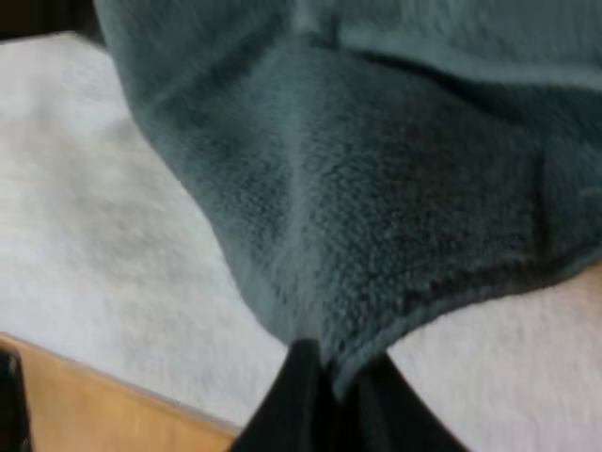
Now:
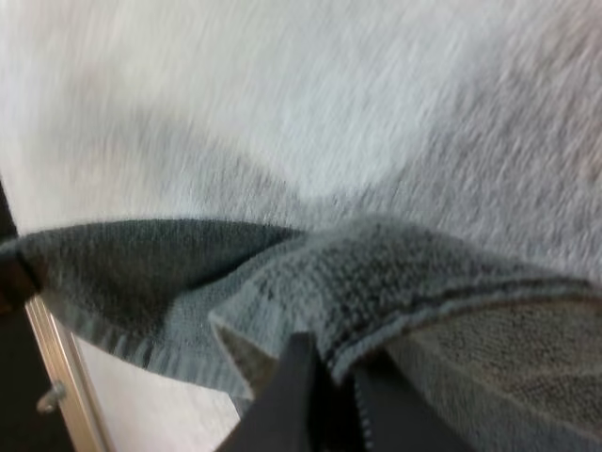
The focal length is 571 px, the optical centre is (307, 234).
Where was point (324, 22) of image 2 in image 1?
out of view
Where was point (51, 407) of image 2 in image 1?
out of view
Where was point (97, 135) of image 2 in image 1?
out of view
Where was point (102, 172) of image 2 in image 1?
out of view
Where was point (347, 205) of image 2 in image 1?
out of view
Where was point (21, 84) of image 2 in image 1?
out of view
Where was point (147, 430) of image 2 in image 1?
out of view
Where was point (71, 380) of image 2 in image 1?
out of view
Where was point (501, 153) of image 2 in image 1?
out of view
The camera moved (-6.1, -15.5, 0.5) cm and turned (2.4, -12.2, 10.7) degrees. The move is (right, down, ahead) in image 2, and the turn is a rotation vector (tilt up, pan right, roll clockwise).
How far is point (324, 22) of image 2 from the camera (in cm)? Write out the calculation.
Match in image 1: out of view, so can't triangulate
Depth ≈ 25.6 cm
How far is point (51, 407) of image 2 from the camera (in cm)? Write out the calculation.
Match in image 1: out of view, so can't triangulate
Depth ≈ 65.0 cm
